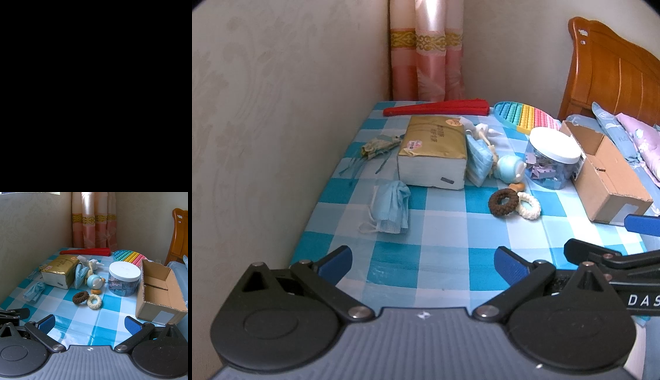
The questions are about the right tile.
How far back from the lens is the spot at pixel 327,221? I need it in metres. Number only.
0.279
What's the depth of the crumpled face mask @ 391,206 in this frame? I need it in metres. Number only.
0.258
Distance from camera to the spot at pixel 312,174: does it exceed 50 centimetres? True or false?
false
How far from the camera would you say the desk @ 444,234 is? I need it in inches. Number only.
10.6
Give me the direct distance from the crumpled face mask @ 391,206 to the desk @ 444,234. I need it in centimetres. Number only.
7.4
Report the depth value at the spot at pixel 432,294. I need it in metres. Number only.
0.211
